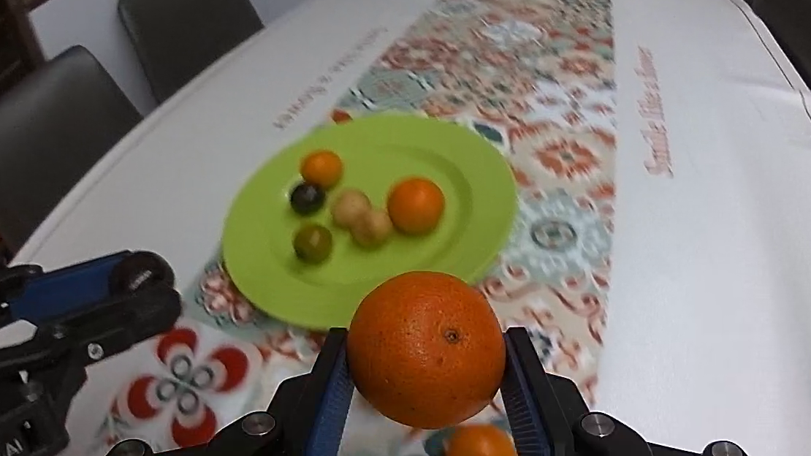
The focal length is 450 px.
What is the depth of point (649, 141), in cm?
37.1
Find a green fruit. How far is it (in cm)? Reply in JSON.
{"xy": [312, 240], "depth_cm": 29.2}
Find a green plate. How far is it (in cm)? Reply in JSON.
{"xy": [389, 147], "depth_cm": 38.2}
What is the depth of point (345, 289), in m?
0.279
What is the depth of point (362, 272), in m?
0.295
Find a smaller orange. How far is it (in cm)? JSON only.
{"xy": [478, 451], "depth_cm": 18.4}
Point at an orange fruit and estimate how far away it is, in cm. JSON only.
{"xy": [426, 348], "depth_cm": 9.9}
